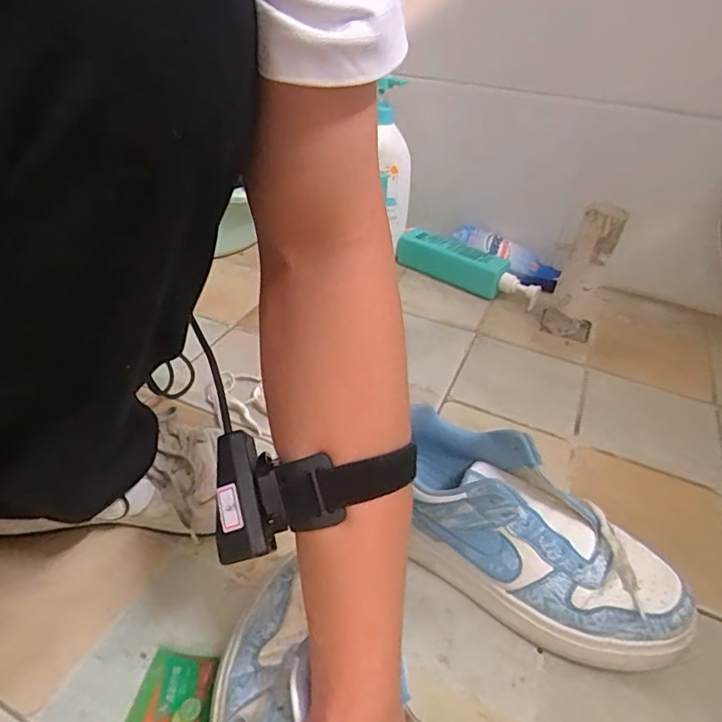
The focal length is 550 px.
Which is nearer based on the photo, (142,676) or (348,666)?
(348,666)

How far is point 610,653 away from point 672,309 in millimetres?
662

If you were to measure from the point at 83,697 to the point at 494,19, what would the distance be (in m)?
1.123

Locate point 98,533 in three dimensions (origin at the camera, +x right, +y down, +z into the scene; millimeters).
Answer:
(-230, 151, 476)

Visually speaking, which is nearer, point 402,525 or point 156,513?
point 402,525

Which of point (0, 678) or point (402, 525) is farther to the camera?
point (0, 678)

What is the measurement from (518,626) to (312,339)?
31.1cm

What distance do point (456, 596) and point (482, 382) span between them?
29.7cm

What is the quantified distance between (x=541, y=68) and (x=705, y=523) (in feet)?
2.339

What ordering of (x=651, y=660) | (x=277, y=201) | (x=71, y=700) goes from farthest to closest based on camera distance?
(x=651, y=660) > (x=71, y=700) > (x=277, y=201)

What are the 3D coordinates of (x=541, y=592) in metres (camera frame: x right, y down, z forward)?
(0.136, 0.175, 0.423)

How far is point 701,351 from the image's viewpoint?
84.7 cm

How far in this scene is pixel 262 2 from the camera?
19.4 centimetres

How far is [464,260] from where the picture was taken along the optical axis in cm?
87.1

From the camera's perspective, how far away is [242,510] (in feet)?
0.981

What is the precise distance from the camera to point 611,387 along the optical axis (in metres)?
0.730

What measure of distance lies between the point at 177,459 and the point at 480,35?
37.40 inches

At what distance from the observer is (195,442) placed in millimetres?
487

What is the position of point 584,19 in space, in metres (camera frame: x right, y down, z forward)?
(0.342, -0.523, 0.827)

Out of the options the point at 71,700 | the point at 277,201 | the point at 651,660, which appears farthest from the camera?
the point at 651,660

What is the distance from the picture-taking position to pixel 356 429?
271mm

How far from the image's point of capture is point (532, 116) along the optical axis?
0.878 m

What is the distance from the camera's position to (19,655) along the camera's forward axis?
0.398 metres
